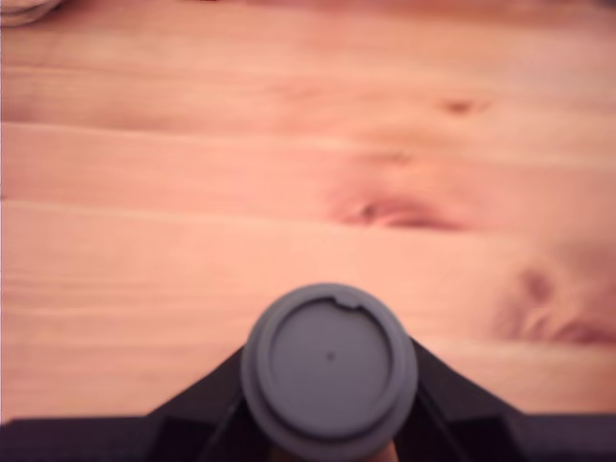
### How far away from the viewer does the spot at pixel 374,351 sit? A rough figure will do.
9 cm.

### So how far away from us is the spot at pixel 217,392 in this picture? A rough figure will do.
9 cm.

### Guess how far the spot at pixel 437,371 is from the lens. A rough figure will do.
10 cm.

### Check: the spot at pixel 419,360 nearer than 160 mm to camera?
Yes.

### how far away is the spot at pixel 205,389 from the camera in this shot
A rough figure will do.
9 cm.

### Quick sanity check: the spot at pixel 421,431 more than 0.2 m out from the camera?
No.

